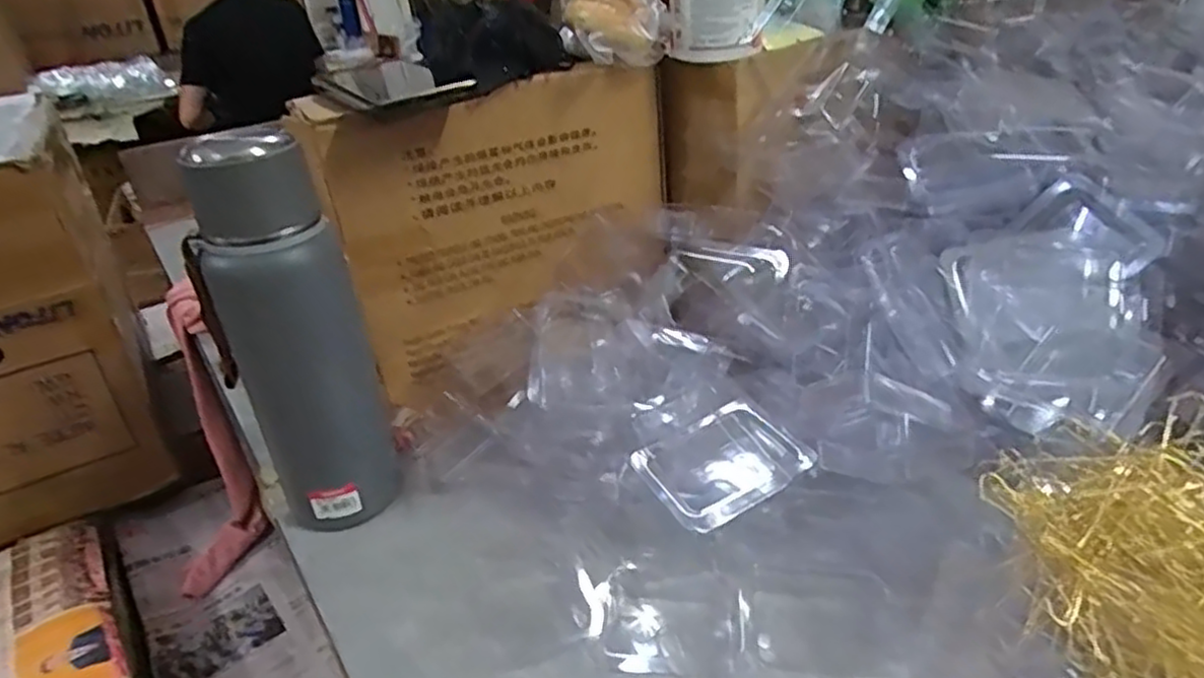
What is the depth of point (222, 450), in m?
0.846
